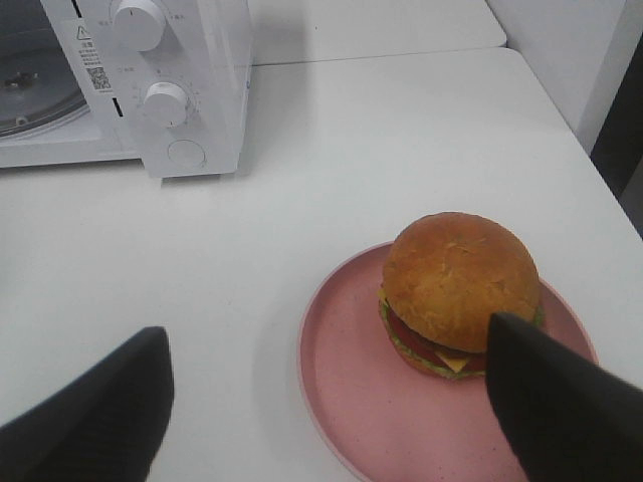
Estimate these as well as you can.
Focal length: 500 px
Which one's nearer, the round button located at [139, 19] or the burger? the burger
